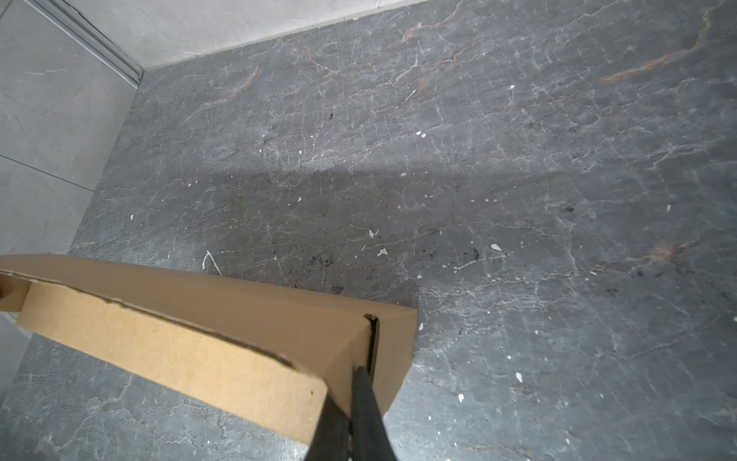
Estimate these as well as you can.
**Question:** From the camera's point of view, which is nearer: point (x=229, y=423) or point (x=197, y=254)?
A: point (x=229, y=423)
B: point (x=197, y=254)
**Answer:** A

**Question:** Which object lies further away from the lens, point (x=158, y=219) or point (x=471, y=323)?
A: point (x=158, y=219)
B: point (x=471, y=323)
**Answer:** A

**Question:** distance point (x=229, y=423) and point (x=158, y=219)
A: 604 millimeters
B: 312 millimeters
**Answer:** B

